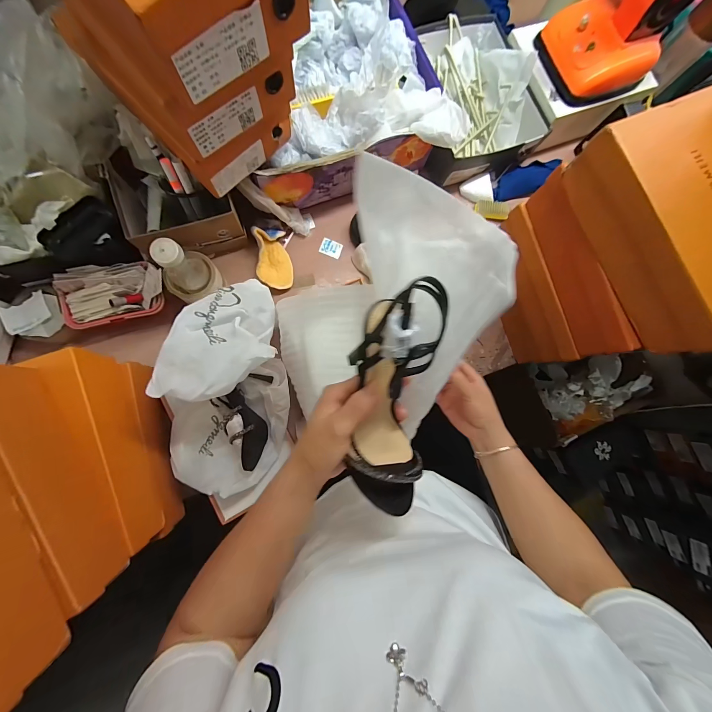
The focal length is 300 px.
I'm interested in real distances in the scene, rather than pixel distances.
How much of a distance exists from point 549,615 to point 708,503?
52.25 inches

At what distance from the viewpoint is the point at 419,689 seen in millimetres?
184

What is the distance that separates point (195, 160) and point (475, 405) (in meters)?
0.518

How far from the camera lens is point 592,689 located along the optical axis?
0.174 m

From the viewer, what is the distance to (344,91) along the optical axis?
551mm

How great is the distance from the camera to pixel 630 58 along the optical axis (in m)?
0.618

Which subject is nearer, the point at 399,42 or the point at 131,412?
the point at 131,412

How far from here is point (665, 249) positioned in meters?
0.344

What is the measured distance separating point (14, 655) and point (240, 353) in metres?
0.347

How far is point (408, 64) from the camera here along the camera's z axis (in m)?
0.585

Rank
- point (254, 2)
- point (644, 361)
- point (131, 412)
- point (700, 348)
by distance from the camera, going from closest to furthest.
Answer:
point (254, 2)
point (700, 348)
point (131, 412)
point (644, 361)

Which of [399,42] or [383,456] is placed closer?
[383,456]

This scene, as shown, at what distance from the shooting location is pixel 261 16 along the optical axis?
0.967 feet

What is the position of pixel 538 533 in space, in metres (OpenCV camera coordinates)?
(0.229, 0.223, 0.382)

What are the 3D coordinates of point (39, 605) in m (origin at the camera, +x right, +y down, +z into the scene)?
(-0.286, 0.225, 0.274)

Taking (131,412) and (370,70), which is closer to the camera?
(131,412)

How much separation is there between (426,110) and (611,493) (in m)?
1.622

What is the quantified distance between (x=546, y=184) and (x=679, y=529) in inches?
55.97

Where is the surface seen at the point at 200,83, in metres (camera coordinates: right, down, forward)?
(-0.157, -0.275, 0.306)

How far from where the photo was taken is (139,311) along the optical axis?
0.561 m

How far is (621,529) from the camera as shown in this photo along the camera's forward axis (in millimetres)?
1285

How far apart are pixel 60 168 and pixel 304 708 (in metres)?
0.735

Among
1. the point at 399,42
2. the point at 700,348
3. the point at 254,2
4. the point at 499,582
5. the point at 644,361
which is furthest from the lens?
the point at 644,361
